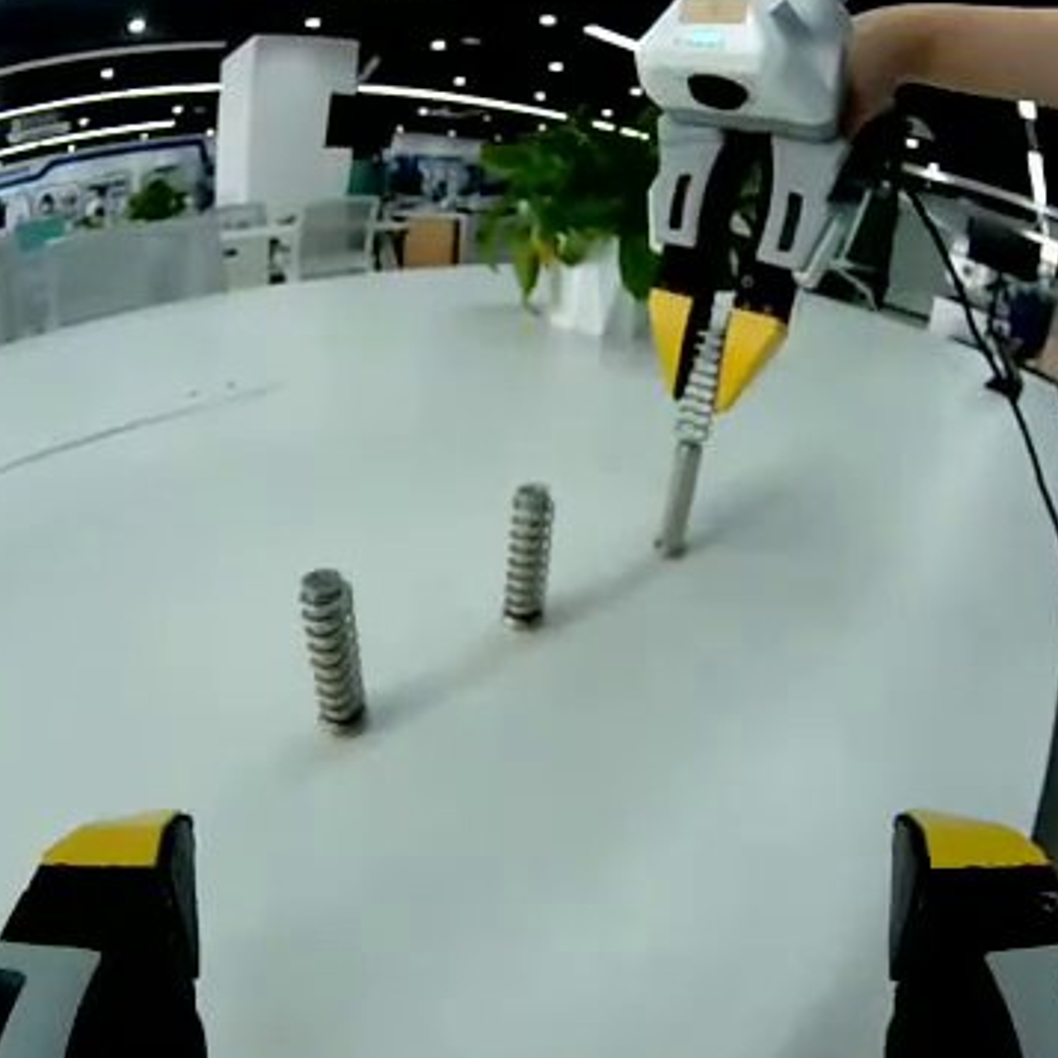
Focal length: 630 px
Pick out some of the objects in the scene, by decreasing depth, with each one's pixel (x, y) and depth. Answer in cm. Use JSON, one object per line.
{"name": "white square pillar", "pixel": [277, 90], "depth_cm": 372.8}
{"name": "gray mesh chair", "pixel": [238, 214], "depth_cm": 304.9}
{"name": "gray mesh chair", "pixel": [336, 235], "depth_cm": 280.1}
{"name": "green potted plant", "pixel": [155, 200], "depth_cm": 237.0}
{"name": "gray mesh chair", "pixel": [194, 265], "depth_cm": 91.8}
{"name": "gray mesh chair", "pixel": [90, 274], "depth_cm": 80.3}
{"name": "green potted plant", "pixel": [570, 220], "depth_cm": 61.1}

